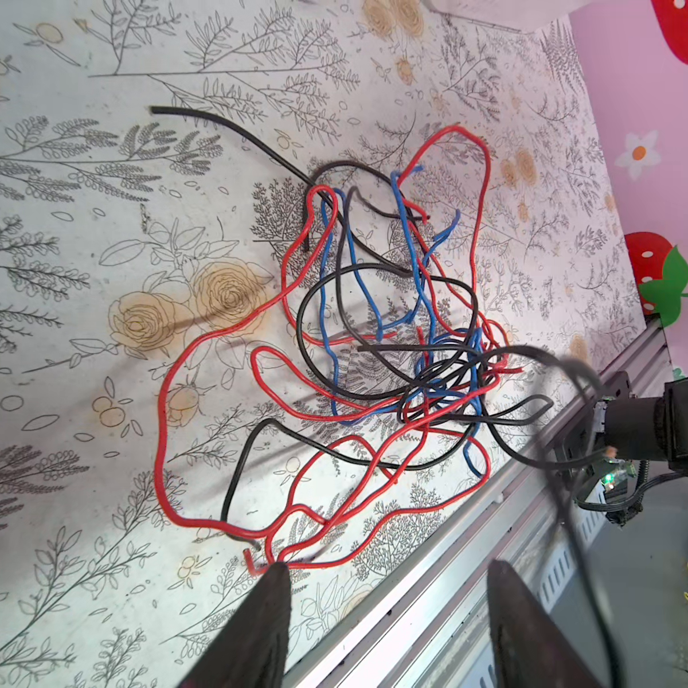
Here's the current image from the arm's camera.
> Quick one: lateral offset from the jaws to the floral-printed table cover at (73, 230)? [cm]
13.4 centimeters left to line up with the floral-printed table cover at (73, 230).
> In the eye-in-hand camera, how far vertically is the floral-printed table cover at (73, 230) from the gripper's approach line? [cm]
Offset is 6.1 centimeters up.
> what is distance of the floral-printed table cover at (73, 230) to the camera
[cm]
The camera is 16.5 centimeters from the floral-printed table cover at (73, 230).
